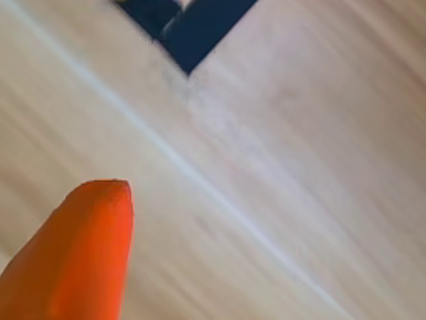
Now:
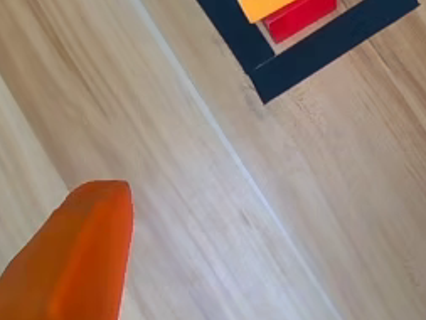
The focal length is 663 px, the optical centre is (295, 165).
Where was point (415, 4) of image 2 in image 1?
out of view
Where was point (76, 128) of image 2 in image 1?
out of view
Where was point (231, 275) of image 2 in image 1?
[206, 293]
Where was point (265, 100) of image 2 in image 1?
[187, 70]
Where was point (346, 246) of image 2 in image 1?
[336, 233]
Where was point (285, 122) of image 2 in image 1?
[220, 93]
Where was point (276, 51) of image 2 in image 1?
[183, 1]
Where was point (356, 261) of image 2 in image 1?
[353, 248]
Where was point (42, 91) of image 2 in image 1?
out of view
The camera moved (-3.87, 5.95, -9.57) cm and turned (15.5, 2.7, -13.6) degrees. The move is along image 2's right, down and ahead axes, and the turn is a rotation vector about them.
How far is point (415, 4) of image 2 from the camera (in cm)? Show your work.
Same point in image 1: out of view, so can't triangulate
Depth ≈ 36.5 cm
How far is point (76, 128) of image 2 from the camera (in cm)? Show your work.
Same point in image 1: out of view, so can't triangulate
Depth ≈ 37.4 cm
